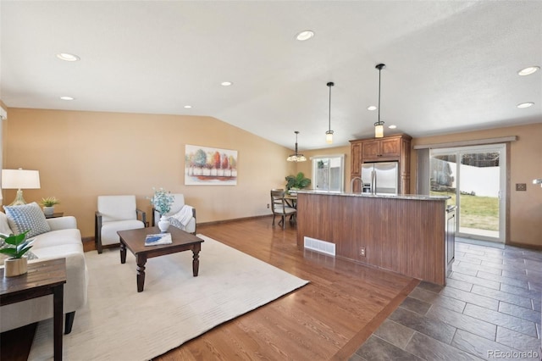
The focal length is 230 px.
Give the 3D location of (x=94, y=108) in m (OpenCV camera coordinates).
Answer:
(-3.32, -1.34, 4.27)

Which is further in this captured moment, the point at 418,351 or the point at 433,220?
the point at 433,220

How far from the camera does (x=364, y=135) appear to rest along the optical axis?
577 centimetres

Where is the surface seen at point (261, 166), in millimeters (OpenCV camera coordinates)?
(-308, -442, 7188)

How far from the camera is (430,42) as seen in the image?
8.07ft

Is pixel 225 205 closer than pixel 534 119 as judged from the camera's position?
No

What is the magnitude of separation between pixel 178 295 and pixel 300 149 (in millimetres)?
6520

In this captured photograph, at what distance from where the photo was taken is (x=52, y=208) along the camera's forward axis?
11.7 ft

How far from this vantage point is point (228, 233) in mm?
5082

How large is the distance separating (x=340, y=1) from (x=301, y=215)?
10.2ft

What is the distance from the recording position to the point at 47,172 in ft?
13.2

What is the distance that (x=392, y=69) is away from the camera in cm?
302

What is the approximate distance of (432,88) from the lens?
338 cm

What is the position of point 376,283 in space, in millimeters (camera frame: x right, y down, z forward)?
(1275, 1245, 2746)

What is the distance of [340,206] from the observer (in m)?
3.63

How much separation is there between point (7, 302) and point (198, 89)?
3.28 meters

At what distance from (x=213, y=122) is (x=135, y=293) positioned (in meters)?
4.50

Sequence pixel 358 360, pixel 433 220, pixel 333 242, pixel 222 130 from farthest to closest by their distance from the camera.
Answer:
pixel 222 130 → pixel 333 242 → pixel 433 220 → pixel 358 360

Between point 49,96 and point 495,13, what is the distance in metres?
5.50

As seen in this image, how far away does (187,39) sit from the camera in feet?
7.54

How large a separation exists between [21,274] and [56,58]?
2211 millimetres

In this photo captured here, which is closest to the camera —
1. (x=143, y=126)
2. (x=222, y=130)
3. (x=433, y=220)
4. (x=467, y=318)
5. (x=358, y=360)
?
(x=358, y=360)

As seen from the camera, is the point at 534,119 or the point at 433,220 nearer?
the point at 433,220
